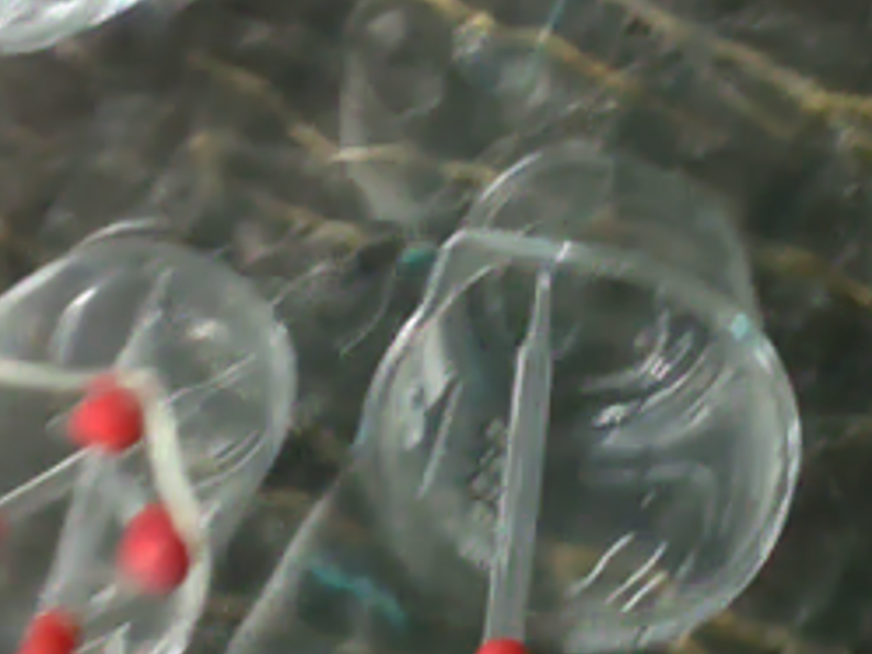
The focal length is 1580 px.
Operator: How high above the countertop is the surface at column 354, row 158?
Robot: around 0.0 centimetres
